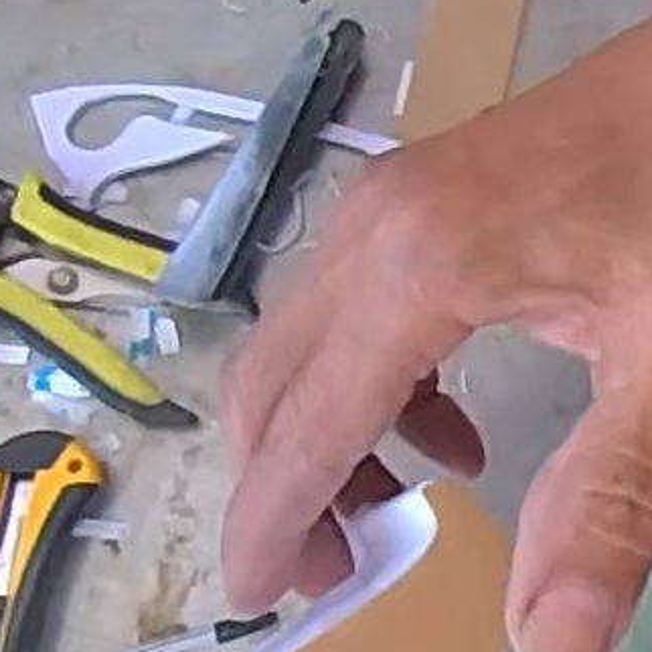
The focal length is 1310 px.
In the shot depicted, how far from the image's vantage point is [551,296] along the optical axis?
0.23 m

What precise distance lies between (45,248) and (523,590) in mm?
336

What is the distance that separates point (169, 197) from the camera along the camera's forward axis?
527mm

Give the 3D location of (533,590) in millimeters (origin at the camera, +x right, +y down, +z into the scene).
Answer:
(35, 44, 221)

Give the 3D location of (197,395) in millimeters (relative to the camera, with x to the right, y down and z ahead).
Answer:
(-48, 26, 512)

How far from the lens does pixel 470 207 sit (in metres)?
0.23

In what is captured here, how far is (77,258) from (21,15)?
116mm

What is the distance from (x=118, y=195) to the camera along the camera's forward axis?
1.733 ft

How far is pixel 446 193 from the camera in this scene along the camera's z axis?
0.769 feet

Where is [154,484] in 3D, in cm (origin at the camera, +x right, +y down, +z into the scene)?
(-6.3, 5.9, 50.5)

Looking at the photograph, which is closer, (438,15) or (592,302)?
(592,302)

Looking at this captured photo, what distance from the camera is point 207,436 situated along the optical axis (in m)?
0.51

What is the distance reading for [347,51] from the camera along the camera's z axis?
0.52 m

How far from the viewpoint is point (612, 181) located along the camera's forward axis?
0.759 feet

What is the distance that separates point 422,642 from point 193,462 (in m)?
0.27

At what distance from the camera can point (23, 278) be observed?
0.52 meters

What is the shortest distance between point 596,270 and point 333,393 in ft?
0.18

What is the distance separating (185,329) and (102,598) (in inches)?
4.02

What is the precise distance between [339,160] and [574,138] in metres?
0.29
